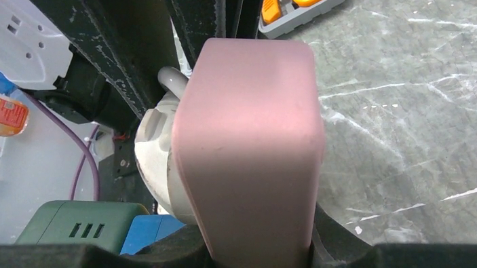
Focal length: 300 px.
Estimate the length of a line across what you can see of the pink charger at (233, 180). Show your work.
True size ≈ 2.7 cm
Edges: (181, 179), (317, 184)
Size in pixels = √((317 - 181)² + (184 - 179)²) = 136 px
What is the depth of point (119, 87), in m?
0.09
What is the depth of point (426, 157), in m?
0.27
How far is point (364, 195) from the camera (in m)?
0.28
